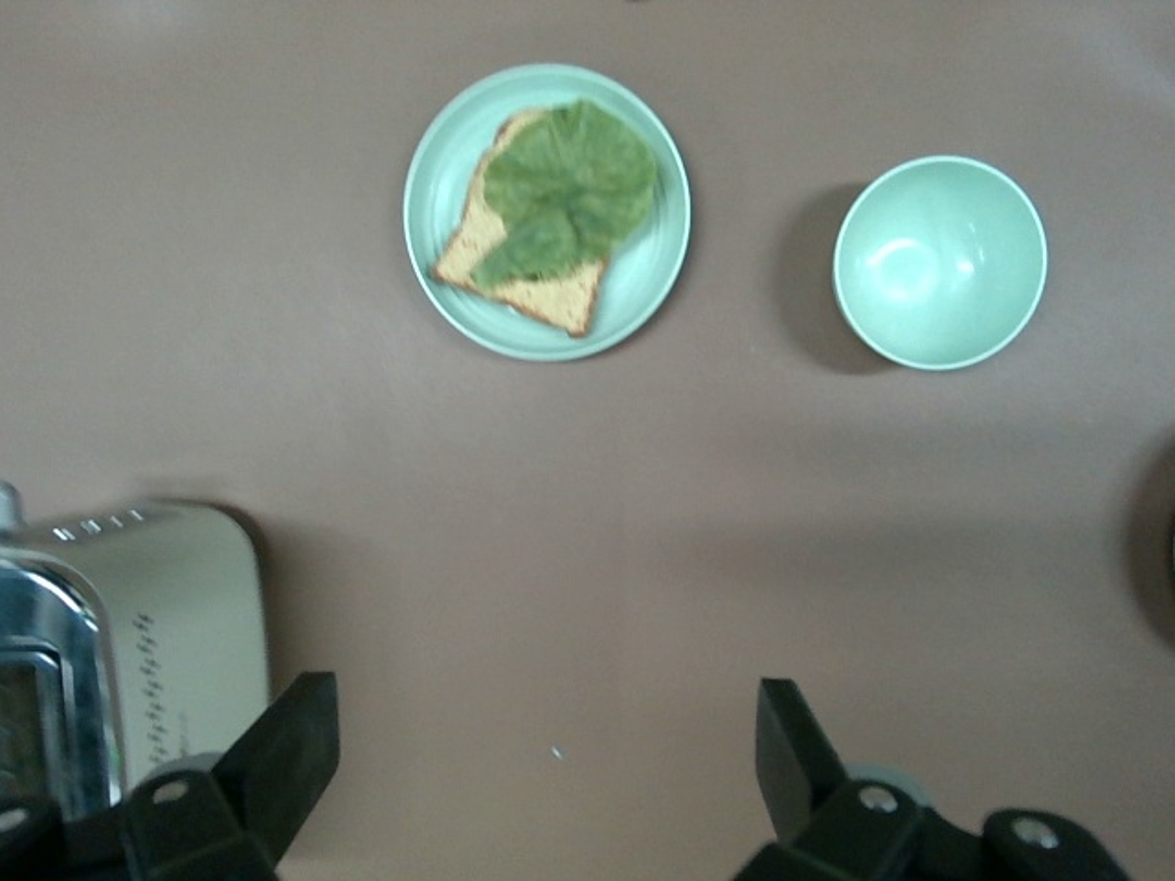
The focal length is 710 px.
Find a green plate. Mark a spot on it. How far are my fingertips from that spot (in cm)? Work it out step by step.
Where the fingertips would meet: pixel (548, 717), depth ≈ 16.4 cm
Green plate: pixel (647, 265), depth ≈ 50.6 cm
Forward = object depth - fingertip depth = 50.6 - 16.4 = 34.2 cm
Right of the fingertips ≈ 4.9 cm
Down from the fingertips ≈ -19.3 cm
Total distance = √(forward² + right² + down²) = √(34.2² + 4.9² + (-19.3)²) = 39.6 cm
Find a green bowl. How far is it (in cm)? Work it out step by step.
Pixel: (940, 257)
Edges: (940, 156), (940, 369)
Span in pixels = 369 - 156 = 213 px
Actual span ≈ 13.6 cm
Distance = focal length · actual span / span in pixels = 710 · 13.6 / 213 = 45.3 cm
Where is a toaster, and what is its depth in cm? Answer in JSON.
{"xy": [133, 624], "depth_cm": 39.6}
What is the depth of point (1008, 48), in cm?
49.2
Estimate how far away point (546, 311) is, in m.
0.498
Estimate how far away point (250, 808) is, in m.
0.115
